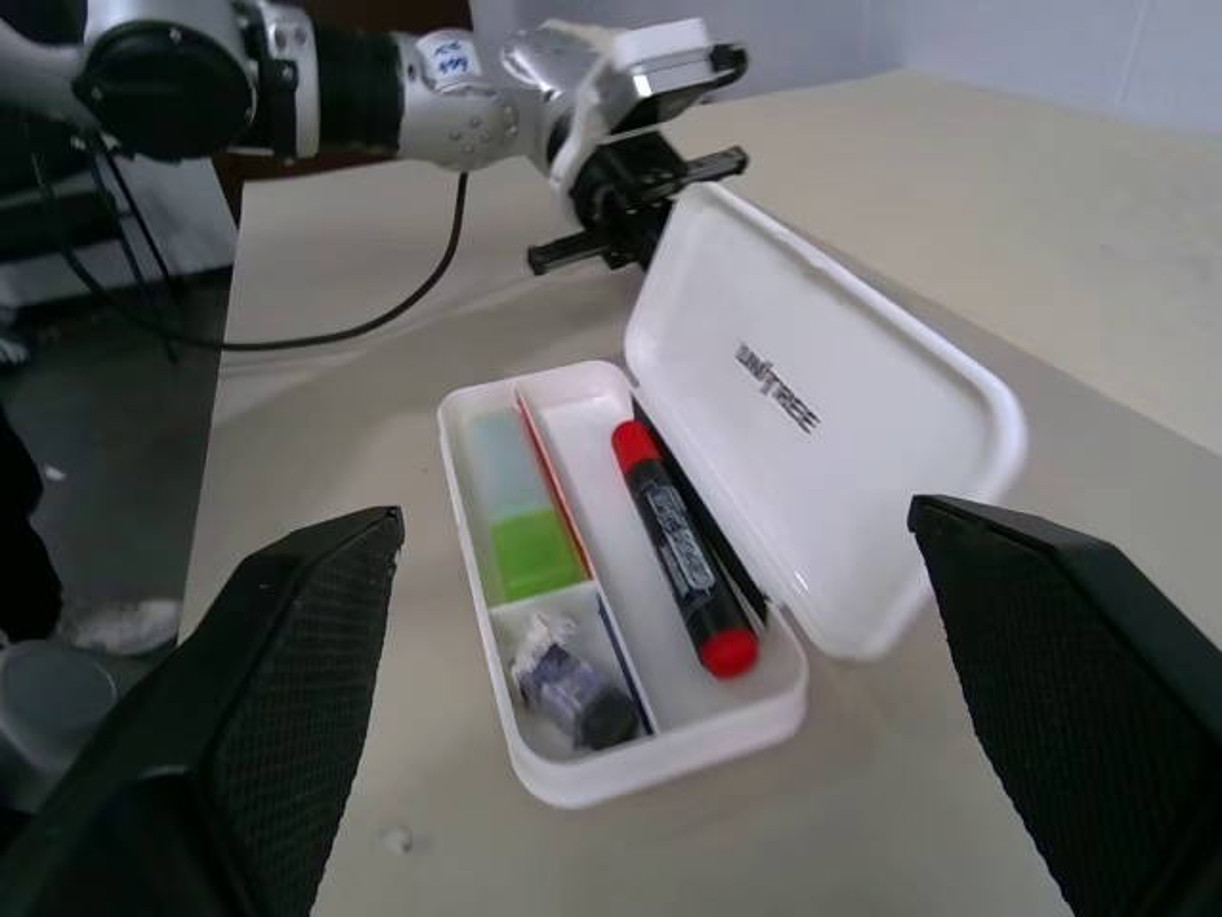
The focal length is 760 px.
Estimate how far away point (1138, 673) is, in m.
0.062
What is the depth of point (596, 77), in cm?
31.9
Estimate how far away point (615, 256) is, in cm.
37.9
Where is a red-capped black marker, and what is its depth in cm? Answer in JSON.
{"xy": [722, 639], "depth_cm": 20.1}
